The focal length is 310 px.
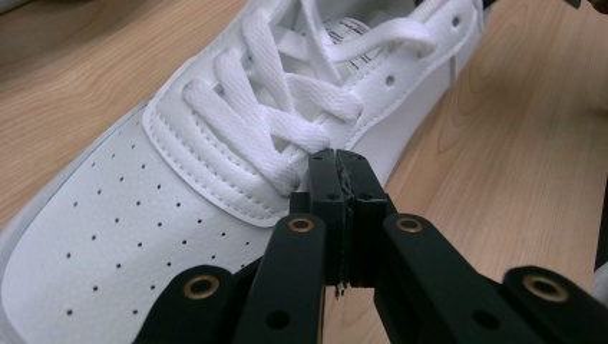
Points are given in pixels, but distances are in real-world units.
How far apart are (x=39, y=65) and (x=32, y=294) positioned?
0.12 m

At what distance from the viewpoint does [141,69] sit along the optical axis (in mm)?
175

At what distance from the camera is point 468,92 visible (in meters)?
0.24

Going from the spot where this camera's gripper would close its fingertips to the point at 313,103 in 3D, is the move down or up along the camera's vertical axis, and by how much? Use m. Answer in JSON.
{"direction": "up", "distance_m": 0.030}

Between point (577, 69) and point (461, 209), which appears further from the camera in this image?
point (577, 69)

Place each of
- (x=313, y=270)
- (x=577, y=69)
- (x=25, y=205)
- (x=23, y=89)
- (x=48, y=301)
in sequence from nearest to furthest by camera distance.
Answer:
(x=313, y=270) < (x=48, y=301) < (x=25, y=205) < (x=23, y=89) < (x=577, y=69)

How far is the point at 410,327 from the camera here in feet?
0.21

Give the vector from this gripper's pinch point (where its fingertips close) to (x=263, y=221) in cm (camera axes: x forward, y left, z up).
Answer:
(0.3, 2.5, -1.2)

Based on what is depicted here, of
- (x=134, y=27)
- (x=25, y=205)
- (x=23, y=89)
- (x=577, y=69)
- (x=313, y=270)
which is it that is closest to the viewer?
(x=313, y=270)

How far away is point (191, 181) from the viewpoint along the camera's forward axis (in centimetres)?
11.4

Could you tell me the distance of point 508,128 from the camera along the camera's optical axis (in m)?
0.24

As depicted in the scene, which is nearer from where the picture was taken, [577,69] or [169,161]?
[169,161]

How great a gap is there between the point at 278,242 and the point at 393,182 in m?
0.14

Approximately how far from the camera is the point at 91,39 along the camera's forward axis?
175 mm

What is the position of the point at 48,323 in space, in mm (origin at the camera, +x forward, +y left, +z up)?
(99, 81, -49)

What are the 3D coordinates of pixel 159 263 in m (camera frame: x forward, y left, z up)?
(0.108, 0.050, -0.032)

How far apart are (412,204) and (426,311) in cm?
14.0

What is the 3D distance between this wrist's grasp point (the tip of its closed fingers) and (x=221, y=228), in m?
0.04

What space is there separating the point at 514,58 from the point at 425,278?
30.9 cm

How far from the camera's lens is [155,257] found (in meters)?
0.11

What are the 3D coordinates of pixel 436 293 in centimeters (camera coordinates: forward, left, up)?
(5.3, -2.3, -2.1)

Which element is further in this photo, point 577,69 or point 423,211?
point 577,69

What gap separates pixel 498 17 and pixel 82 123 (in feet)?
1.19

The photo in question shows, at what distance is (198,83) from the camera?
0.360ft

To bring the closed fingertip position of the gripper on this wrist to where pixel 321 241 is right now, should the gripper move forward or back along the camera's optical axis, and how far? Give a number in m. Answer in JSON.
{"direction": "back", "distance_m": 0.045}

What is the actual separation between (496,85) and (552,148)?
0.217ft

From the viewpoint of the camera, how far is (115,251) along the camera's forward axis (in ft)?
0.36
